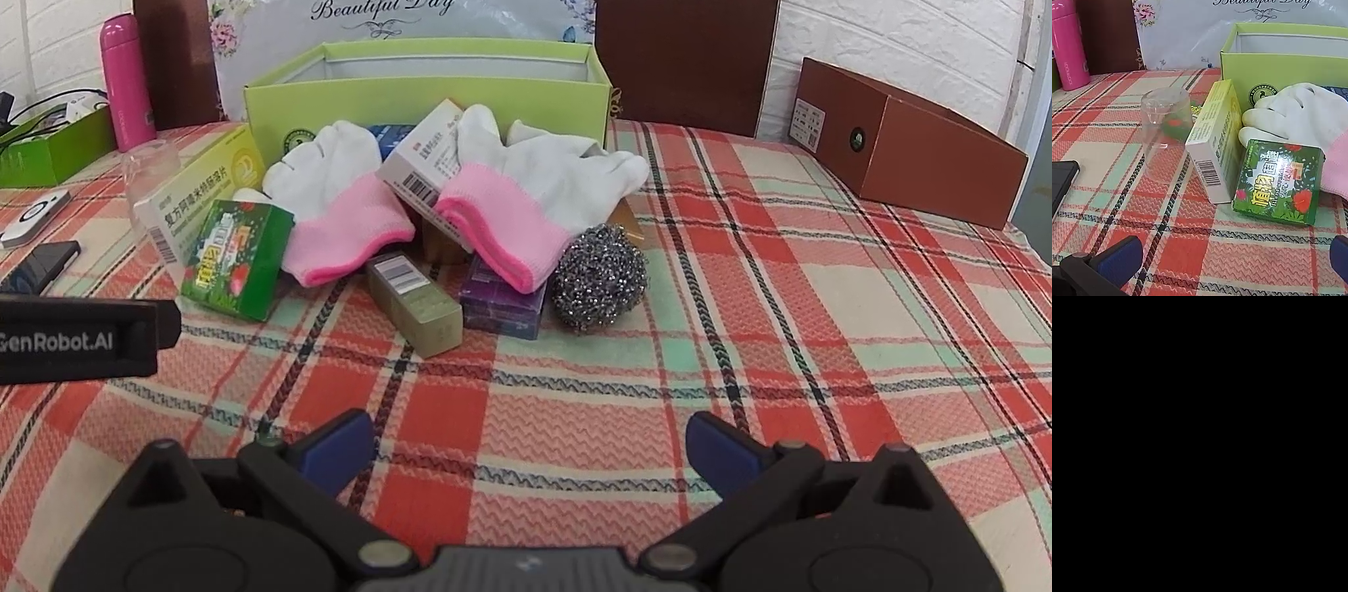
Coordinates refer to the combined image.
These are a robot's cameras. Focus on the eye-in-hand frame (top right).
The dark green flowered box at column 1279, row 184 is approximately 0.065 m in width.
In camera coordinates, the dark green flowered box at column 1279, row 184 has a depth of 0.226 m.
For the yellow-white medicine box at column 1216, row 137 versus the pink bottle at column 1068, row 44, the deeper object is the pink bottle.
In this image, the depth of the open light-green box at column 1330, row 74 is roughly 0.306 m.
